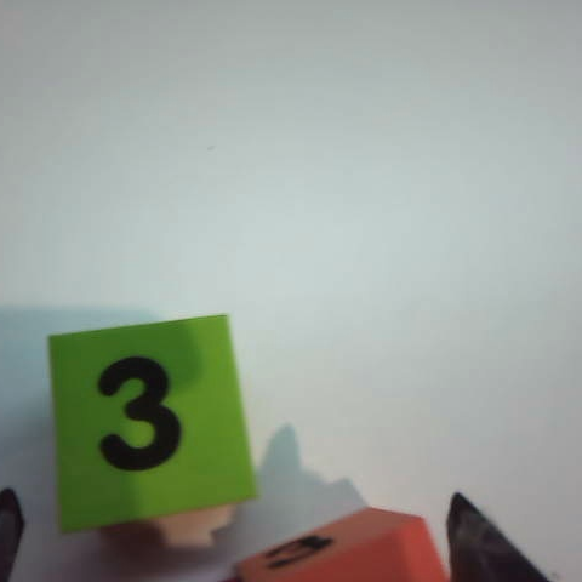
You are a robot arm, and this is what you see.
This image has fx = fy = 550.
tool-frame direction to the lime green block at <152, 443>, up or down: down
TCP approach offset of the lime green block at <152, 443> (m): 0.041
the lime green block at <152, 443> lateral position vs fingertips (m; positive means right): -0.026
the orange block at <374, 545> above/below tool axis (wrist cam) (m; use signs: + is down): 0.049
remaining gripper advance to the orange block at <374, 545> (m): 0.030
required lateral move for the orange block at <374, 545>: right
